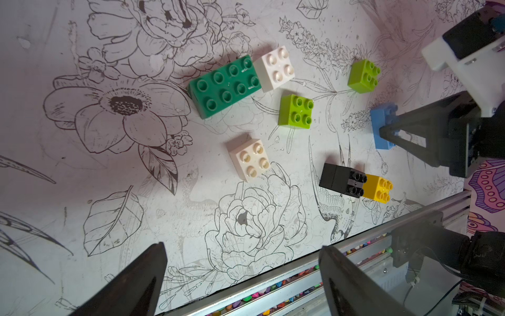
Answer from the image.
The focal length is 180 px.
To stop the lime square brick at (295, 112) from being pushed sideways into the long dark green plastic brick at (218, 89), which side of the lime square brick at (295, 112) should a stopper go on, left or right, as the camera sees it? Left
If you stuck a marker halfway between the long dark green plastic brick at (218, 89) and the lime square brick at (295, 112), which side of the marker would the long dark green plastic brick at (218, 89) be on, right or left? Left
